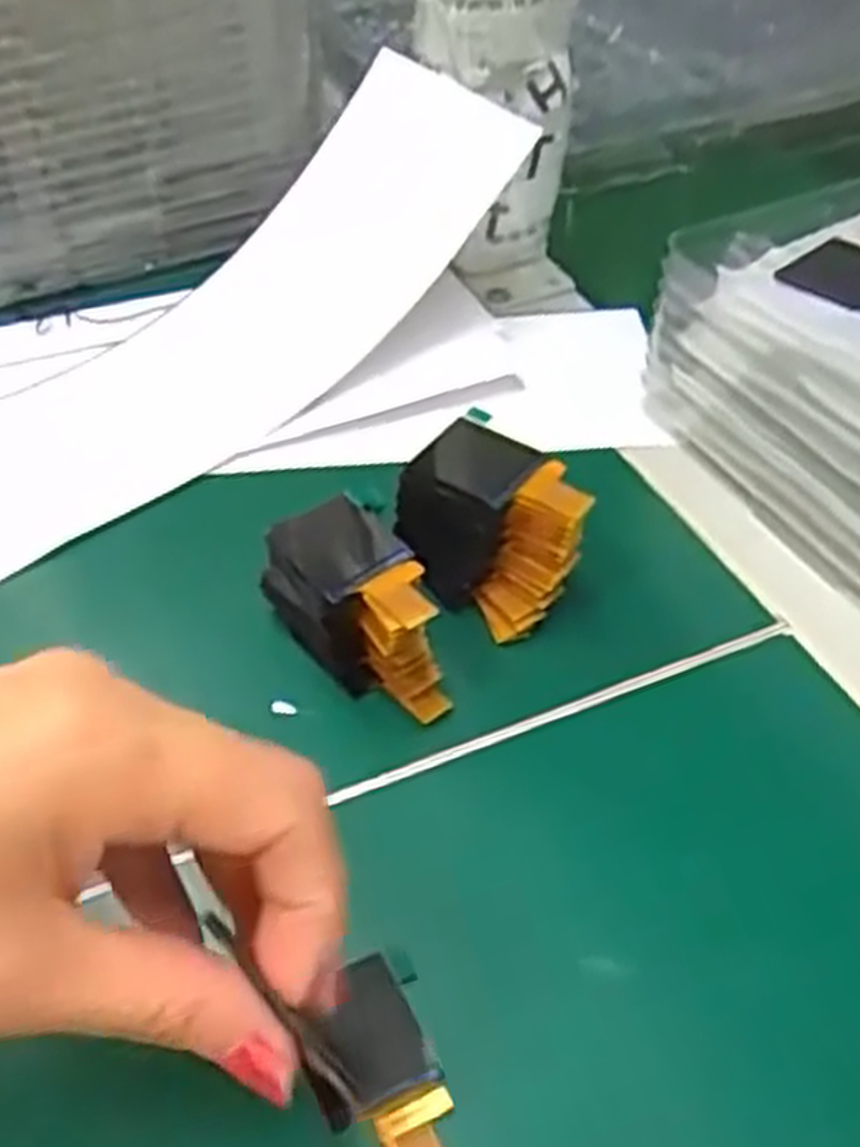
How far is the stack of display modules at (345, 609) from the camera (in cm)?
31.8
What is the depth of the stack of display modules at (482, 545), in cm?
33.9
